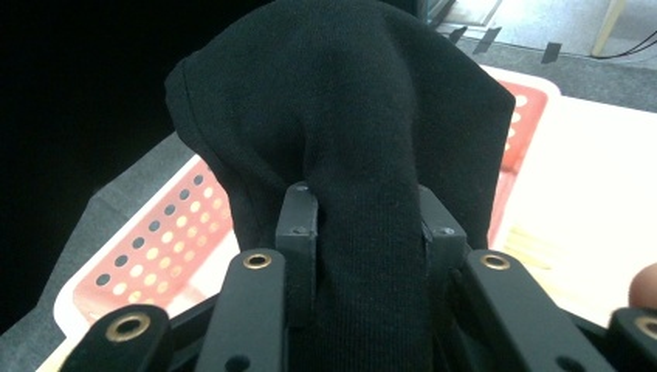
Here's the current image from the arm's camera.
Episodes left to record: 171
1. Which is closer: the pink basket @ (161, 250), the black cloth @ (349, 130)? Answer in a sentence.
The black cloth is the nearer one.
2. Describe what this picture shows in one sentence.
A dark gripper holds a piece of black fabric in front of a pink and white basket with round holes.
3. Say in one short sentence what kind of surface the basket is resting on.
It rests on a pale, light-coloured surface.
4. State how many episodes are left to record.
171 episodes
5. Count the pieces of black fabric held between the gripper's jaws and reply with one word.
One
